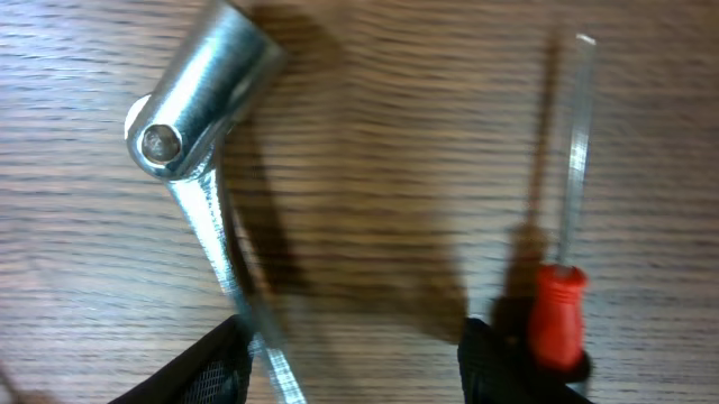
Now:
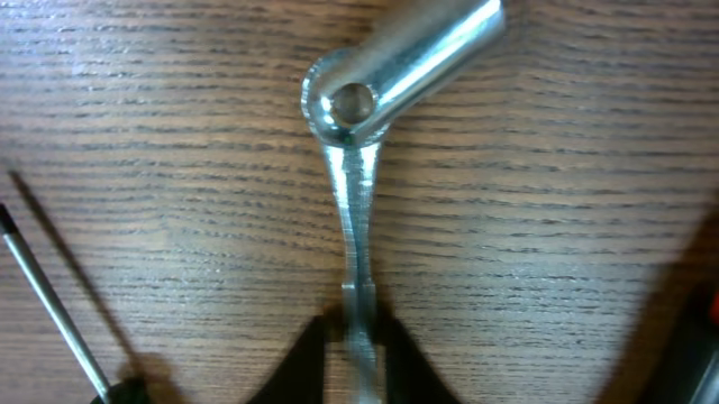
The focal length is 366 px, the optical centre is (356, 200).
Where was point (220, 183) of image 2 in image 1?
[84, 226]
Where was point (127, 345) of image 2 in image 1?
[9, 383]
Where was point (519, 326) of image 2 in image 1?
[388, 357]
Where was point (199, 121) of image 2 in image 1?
[57, 171]
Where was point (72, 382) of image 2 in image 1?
out of view
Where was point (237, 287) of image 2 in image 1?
[112, 324]
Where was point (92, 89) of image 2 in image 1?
out of view
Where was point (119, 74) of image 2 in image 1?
out of view
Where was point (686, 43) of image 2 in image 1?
[492, 102]
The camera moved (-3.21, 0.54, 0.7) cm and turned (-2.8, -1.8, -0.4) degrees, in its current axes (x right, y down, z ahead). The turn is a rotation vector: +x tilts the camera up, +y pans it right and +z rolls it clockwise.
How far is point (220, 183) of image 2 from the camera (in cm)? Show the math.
Same point in image 1: (84, 226)
Lens distortion: small
Corrected for the turn = (84, 226) rotated by (2.8, 1.8, 0.4) degrees = (102, 206)
Shift in x = 102 - 220 = -118 px
Pixels from centre = 102 - 356 = -254 px
Depth = (focal length * move right - pixels from centre * move ahead) / shift = (366 * (-3.21) - (-254) * 0.7) / (-118) = (-1174.86 - (-177.8)) / (-118) = -997.06 / (-118) = 8.4 cm
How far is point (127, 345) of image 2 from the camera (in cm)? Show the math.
Same point in image 1: (9, 383)
Lens distortion: small
Corrected for the turn = (9, 383) rotated by (2.8, 1.8, 0.4) degrees = (36, 354)
Shift in x = 36 - 127 = -91 px
Pixels from centre = 36 - 356 = -320 px
Depth = (focal length * move right - pixels from centre * move ahead) / shift = (366 * (-3.21) - (-320) * 0.7) / (-91) = (-1174.86 - (-224)) / (-91) = -950.86 / (-91) = 10.4 cm
